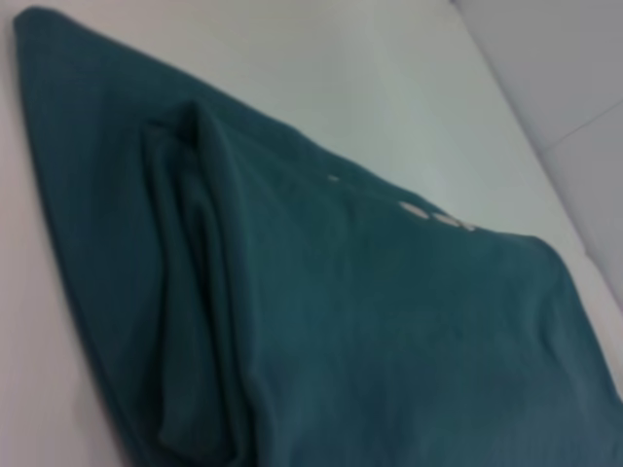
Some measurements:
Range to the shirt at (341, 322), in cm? That's 31.5 centimeters.
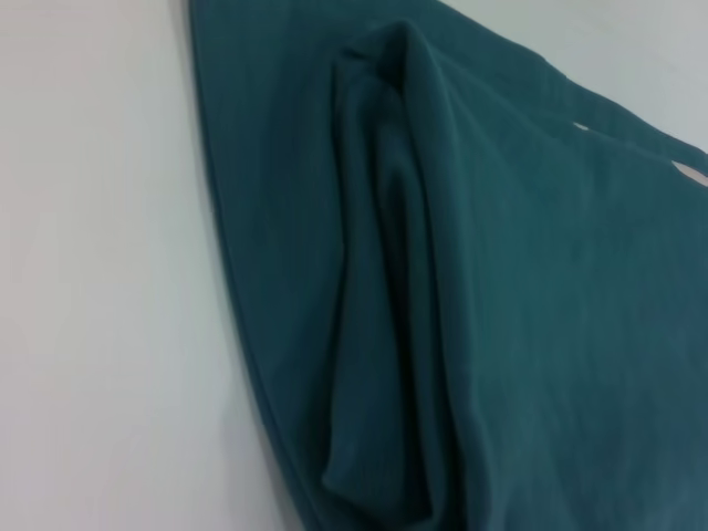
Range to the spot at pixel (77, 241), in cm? That's 18.2 centimeters.
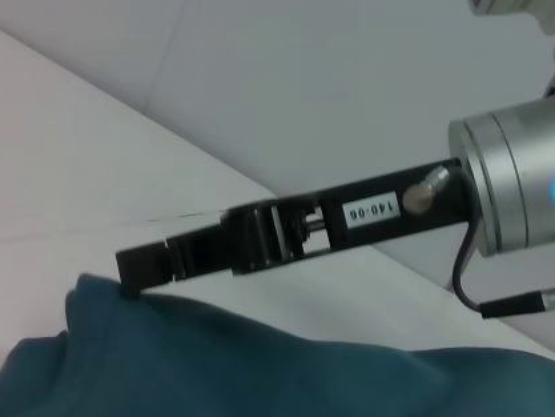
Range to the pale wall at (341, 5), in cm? That's 78.7 centimeters.
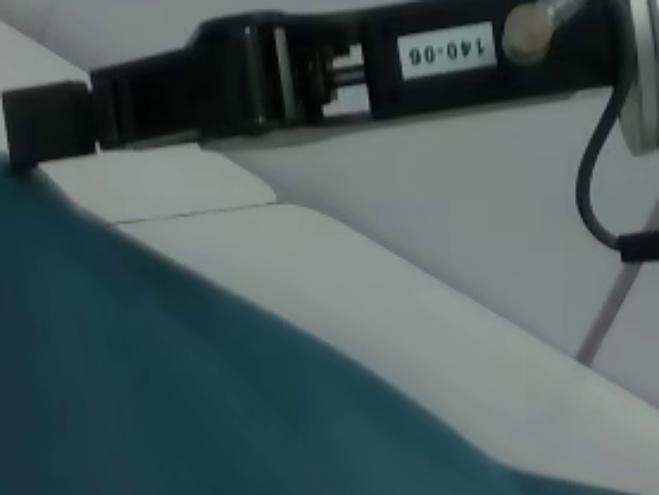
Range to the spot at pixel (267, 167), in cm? That's 83.5 centimeters.
